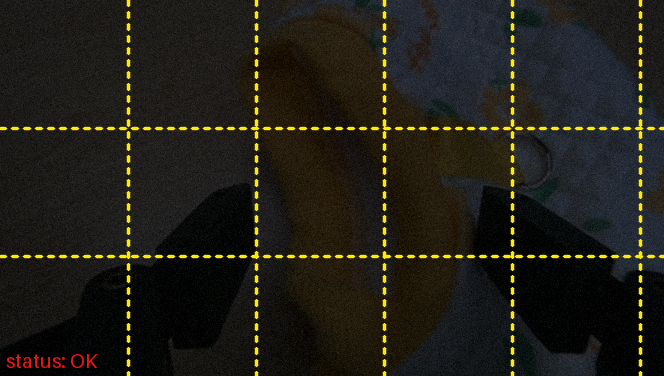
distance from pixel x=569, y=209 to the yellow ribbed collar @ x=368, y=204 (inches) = 3.0
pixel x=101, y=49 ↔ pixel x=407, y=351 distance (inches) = 7.1
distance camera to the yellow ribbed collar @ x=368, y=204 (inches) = 4.4
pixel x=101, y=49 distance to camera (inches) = 6.2
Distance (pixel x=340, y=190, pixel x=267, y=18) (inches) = 4.4
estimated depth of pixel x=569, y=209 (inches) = 4.9
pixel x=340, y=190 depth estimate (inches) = 4.6
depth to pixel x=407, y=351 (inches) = 3.1
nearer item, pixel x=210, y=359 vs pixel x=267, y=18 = pixel x=210, y=359
